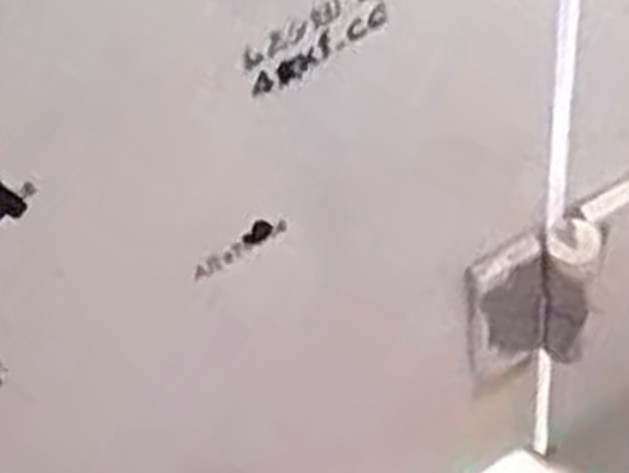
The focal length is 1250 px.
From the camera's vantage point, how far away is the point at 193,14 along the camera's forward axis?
282 millimetres

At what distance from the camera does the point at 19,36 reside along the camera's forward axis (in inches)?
10.25

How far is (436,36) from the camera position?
0.337m

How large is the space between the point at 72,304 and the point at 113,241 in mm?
23

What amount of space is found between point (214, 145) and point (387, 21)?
0.180ft

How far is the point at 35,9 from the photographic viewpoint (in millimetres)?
257

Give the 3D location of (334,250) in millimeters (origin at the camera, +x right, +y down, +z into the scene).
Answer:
(6, 4, 381)

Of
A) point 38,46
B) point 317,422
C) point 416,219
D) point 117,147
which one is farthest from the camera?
point 317,422

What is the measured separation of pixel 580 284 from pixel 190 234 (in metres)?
0.169

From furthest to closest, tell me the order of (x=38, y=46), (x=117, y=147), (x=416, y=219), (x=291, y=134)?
(x=416, y=219) > (x=291, y=134) > (x=117, y=147) > (x=38, y=46)

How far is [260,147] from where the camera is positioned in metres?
0.327

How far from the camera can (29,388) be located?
34.8cm

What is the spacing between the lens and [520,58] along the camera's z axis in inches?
14.42

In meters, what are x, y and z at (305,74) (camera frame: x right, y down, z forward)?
(-0.002, -0.041, 0.317)

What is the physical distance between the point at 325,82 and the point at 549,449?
1.179 feet

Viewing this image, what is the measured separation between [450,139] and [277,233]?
0.062m

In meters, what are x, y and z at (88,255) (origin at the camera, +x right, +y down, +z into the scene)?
(-0.057, 0.005, 0.322)

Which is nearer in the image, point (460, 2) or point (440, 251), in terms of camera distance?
point (460, 2)

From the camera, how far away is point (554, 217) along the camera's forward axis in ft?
1.447

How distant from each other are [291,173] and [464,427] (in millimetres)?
230

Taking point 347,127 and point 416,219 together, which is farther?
point 416,219

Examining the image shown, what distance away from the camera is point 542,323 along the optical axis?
1.533 ft

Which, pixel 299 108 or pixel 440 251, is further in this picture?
pixel 440 251
